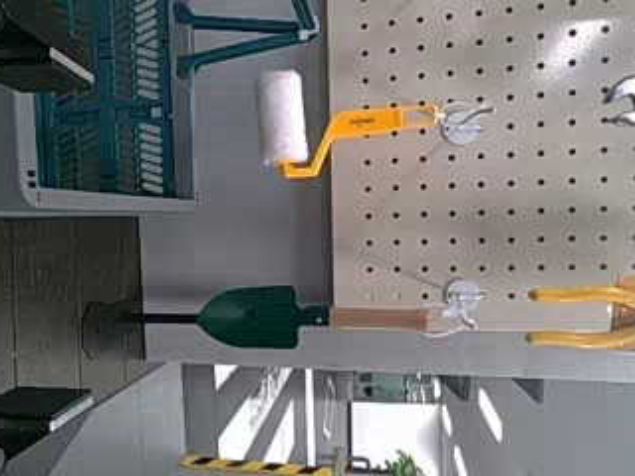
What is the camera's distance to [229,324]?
0.394m

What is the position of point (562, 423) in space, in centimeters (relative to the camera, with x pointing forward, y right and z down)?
(163.2, 91.7, 69.9)

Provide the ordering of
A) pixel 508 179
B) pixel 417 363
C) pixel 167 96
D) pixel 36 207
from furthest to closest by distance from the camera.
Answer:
pixel 417 363
pixel 508 179
pixel 167 96
pixel 36 207

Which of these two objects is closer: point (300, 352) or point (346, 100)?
point (346, 100)

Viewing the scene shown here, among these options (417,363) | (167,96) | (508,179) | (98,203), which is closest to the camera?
(98,203)

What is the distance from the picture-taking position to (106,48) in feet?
1.228

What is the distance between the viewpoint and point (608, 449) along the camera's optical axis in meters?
1.614

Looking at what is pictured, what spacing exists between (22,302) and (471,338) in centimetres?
45.4

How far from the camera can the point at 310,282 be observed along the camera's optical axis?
51.8 centimetres

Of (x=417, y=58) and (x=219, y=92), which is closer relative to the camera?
(x=417, y=58)

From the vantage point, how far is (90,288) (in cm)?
45.7

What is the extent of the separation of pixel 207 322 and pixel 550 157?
14.74 inches

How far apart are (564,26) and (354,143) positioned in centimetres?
23.3

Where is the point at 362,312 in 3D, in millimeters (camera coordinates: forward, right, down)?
(384, 39, 66)

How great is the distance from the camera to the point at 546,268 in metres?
0.444

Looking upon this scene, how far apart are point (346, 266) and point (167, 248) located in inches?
9.36

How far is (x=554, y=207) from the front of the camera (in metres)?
0.441

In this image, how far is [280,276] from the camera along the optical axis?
52.4 centimetres

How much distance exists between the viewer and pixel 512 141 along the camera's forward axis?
1.454ft

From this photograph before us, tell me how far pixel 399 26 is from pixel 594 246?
0.985 ft

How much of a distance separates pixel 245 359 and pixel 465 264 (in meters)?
0.289

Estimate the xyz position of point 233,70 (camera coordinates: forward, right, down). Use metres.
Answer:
(0.520, -0.103, -0.205)
